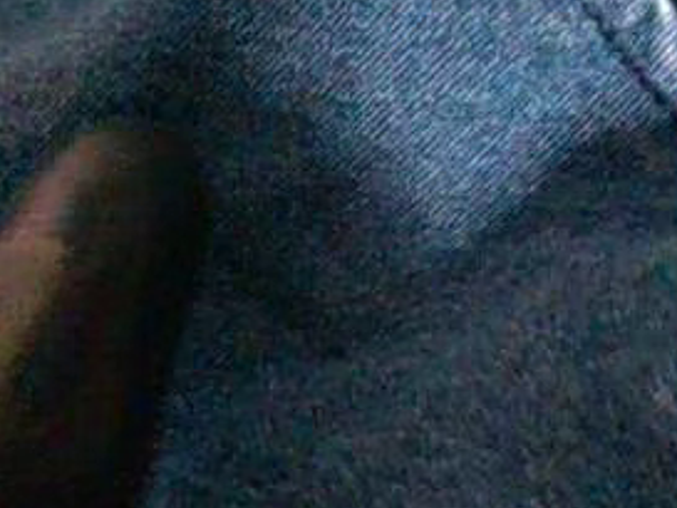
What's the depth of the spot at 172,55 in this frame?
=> About 10.0 cm.
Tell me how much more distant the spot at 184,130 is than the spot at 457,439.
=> About 2.1 cm.
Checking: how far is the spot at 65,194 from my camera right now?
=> About 8.3 cm.
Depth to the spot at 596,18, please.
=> About 8.8 cm.
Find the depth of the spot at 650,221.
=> About 8.1 cm.
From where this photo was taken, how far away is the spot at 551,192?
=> About 9.2 cm.
